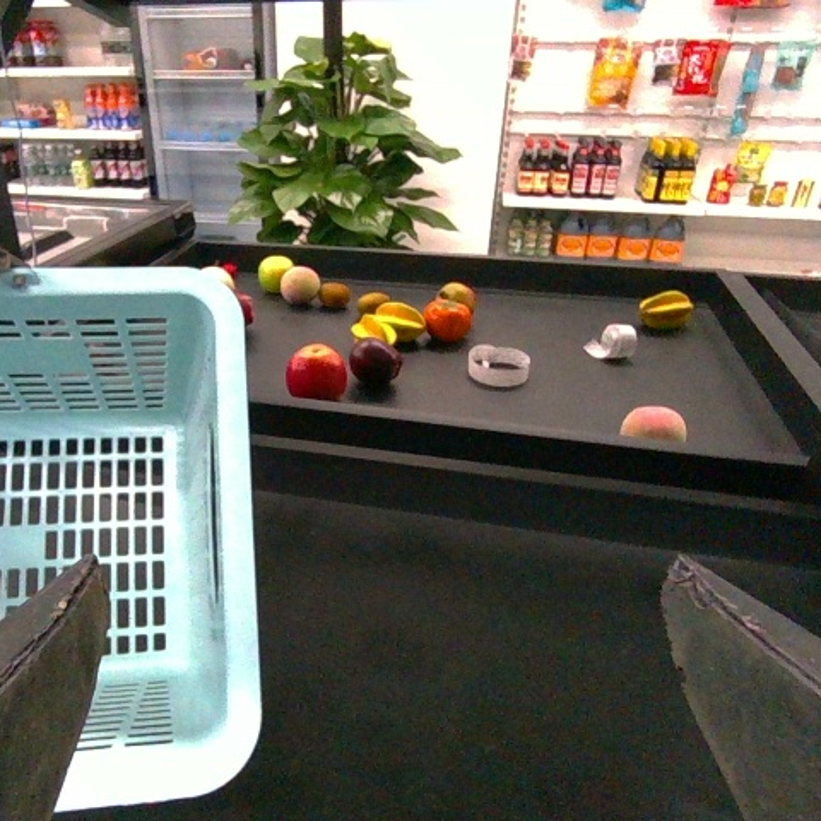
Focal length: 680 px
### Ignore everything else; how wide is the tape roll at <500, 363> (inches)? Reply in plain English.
The tape roll at <500, 363> has a width of 3.9 inches.

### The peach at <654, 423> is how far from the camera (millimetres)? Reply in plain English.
The camera sees the peach at <654, 423> at a depth of 911 millimetres.

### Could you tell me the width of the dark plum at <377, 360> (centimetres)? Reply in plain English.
In reality, the dark plum at <377, 360> is 8.6 centimetres wide.

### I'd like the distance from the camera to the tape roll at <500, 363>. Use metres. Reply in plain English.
Along the camera's viewing axis, the tape roll at <500, 363> is 1.143 metres out.

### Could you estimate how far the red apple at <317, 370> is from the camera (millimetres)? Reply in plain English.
The depth of the red apple at <317, 370> is 1036 millimetres.

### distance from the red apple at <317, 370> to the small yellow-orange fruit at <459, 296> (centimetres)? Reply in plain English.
The real-world distance between the red apple at <317, 370> and the small yellow-orange fruit at <459, 296> is approximately 40.2 centimetres.

